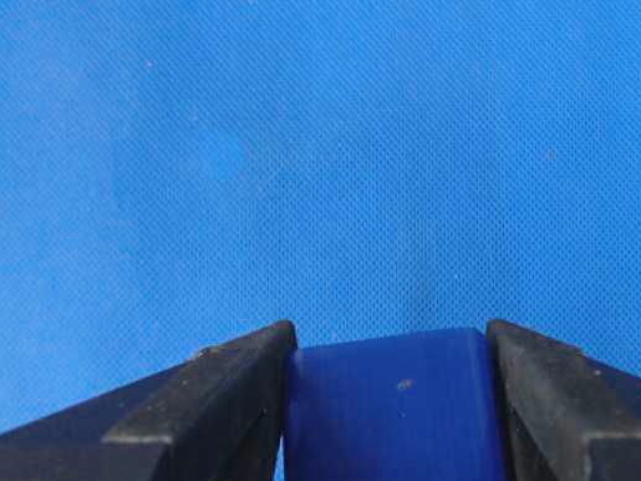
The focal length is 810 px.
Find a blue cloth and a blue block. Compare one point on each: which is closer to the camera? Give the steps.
Blue cloth: pixel (569, 168), depth ≈ 23.1 cm
Blue block: pixel (395, 461), depth ≈ 12.4 cm
Depths: 12.4 < 23.1
Answer: blue block
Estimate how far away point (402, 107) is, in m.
0.230
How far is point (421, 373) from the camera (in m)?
0.130
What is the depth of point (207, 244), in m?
0.223
